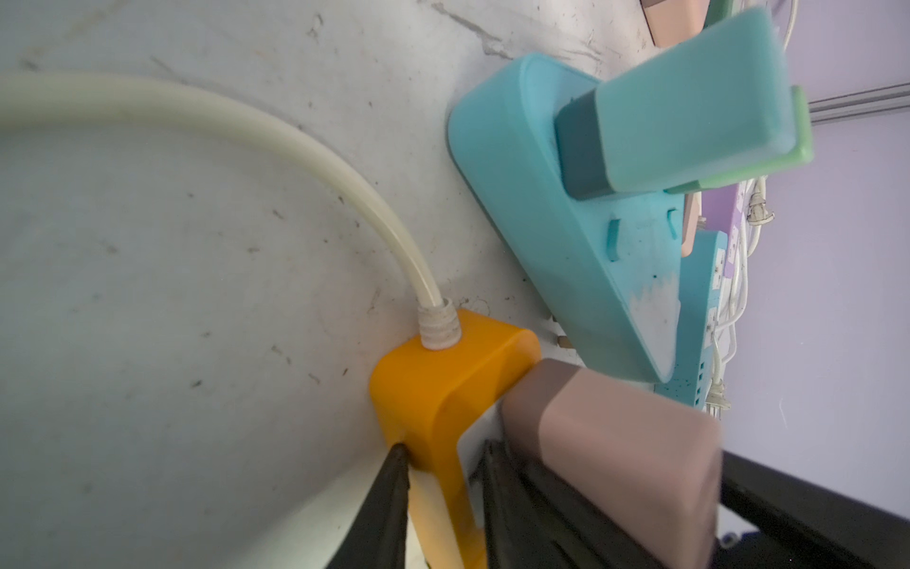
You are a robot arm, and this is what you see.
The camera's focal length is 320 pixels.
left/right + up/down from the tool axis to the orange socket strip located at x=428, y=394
Left: 0.5 centimetres, up: 2.5 centimetres
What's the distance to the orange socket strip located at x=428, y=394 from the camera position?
Roughly 8.4 centimetres
